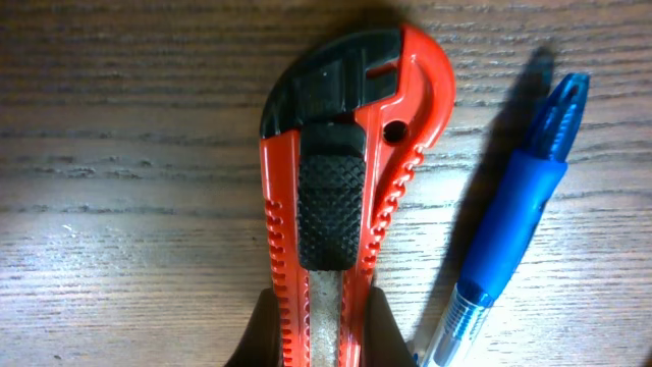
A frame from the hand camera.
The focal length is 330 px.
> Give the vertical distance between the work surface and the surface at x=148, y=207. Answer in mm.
Around 0 millimeters
